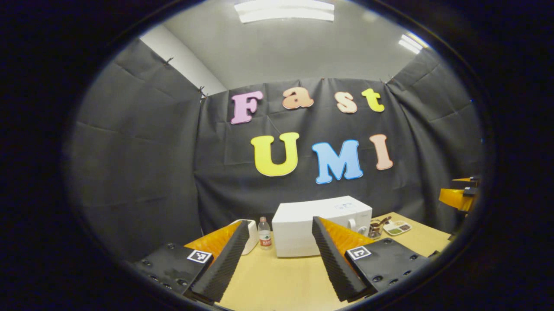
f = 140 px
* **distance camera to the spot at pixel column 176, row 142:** 81.7 centimetres
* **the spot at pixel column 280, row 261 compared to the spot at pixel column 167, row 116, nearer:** The spot at pixel column 280, row 261
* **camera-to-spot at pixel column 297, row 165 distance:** 93.5 centimetres
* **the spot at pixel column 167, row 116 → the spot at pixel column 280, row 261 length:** 125.7 centimetres
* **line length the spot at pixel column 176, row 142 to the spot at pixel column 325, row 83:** 139.7 centimetres
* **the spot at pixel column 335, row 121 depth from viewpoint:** 98.5 centimetres
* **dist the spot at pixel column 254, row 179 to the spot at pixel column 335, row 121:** 79.5 centimetres
